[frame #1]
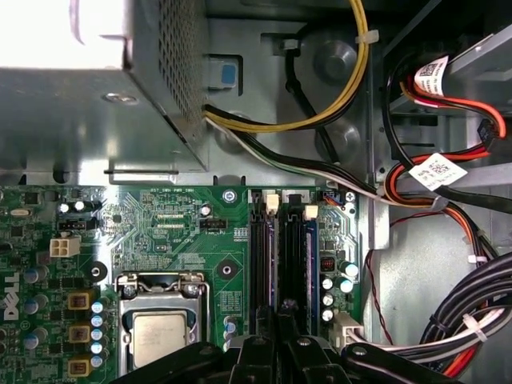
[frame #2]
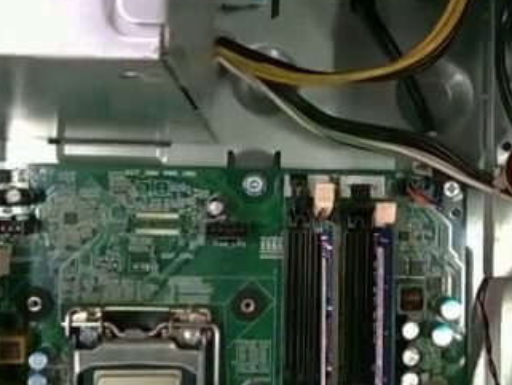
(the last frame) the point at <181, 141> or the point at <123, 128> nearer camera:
The point at <123, 128>.
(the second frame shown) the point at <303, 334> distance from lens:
22.6 cm.
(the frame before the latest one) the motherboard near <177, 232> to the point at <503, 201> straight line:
16.0 cm.
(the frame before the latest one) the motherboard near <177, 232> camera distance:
18.5 cm.
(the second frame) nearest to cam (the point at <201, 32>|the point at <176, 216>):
The point at <201, 32>.
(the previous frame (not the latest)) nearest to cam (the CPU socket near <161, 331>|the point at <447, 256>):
The CPU socket near <161, 331>.
